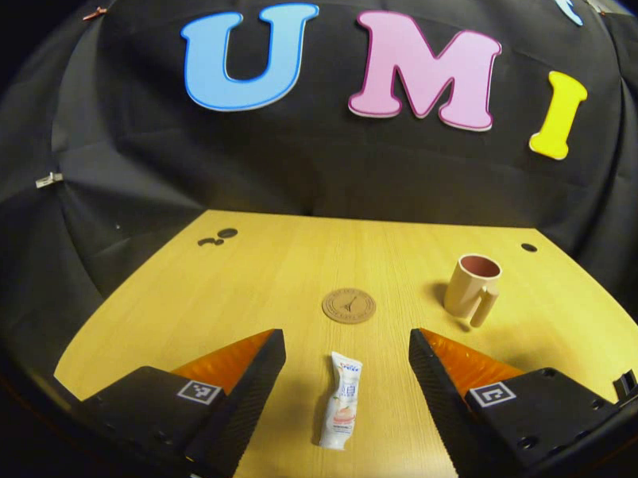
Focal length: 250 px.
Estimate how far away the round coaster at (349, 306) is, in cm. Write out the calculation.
Physical size ≈ 9.0 cm
Edges: (322, 306), (376, 306)
Size in the image = 376 − 322 = 54 px
Depth = focal length × physical size ÷ size in the image = 250 × 9.0 ÷ 54 = 41.7 cm
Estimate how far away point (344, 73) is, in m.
0.451
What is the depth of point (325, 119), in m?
0.518
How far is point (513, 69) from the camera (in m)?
0.423
